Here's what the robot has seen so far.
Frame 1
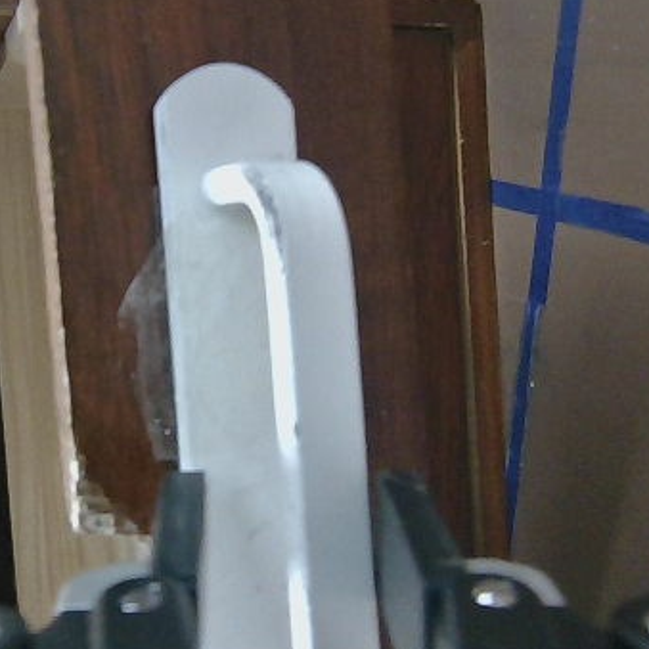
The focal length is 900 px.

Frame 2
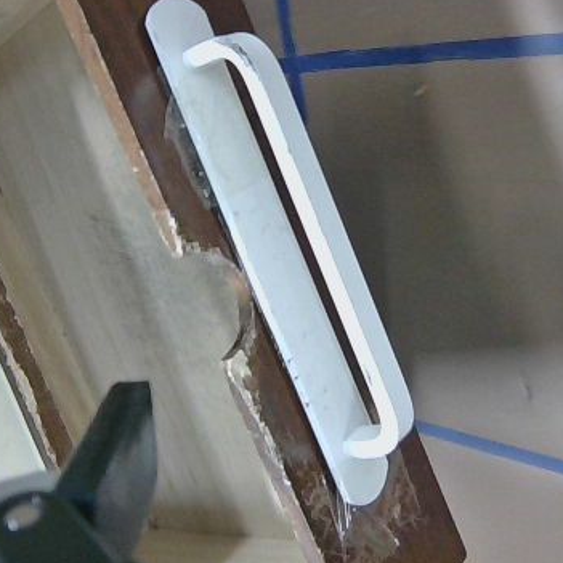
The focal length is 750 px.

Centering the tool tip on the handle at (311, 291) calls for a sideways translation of 1.8 cm left.
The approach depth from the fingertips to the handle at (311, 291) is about 10.9 cm.
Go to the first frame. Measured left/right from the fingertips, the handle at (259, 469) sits 0.5 cm left.
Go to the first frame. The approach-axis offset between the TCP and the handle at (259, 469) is 0.9 cm.
